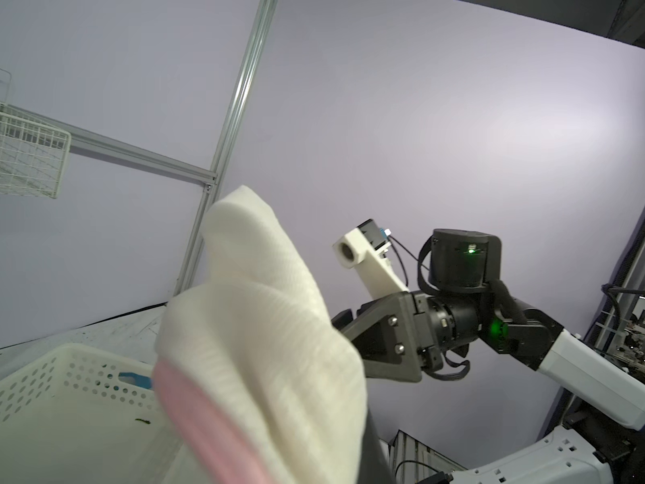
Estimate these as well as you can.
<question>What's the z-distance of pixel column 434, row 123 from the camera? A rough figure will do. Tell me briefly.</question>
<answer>That's 63 cm.</answer>
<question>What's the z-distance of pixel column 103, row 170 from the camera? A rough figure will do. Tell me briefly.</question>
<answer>That's 57 cm.</answer>
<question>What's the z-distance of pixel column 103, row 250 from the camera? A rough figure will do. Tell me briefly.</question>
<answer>That's 62 cm.</answer>
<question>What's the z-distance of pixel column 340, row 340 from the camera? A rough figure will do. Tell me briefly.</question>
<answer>That's 8 cm.</answer>
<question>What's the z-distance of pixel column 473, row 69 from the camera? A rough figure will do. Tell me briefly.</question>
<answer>That's 60 cm.</answer>
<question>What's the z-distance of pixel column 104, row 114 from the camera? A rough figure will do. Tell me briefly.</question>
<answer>That's 52 cm.</answer>
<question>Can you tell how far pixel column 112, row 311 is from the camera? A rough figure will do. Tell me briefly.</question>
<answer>I'd estimate 70 cm.</answer>
